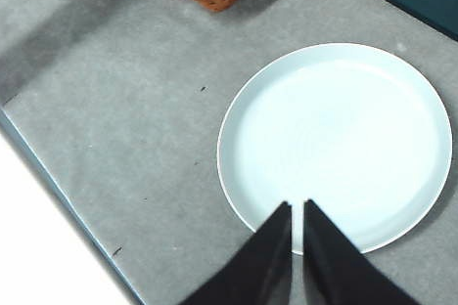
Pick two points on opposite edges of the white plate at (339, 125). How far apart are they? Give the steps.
Actual size ≈ 18.5 cm
Edge pixels: (217, 149), (451, 146)
Size in pixels = √((451 − 217)² + (149 − 146)²) = 234 px
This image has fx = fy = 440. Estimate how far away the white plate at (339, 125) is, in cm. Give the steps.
Depth = focal length × actual size ÷ size in pixels = 440 × 18.5 ÷ 234 = 34.8 cm
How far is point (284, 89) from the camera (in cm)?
39.6
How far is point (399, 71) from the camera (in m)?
0.37
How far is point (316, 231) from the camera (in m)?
0.10
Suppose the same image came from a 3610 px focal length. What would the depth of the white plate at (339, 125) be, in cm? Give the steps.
Depth = focal length × actual size ÷ size in pixels = 3610 × 18.5 ÷ 234 = 285.4 cm
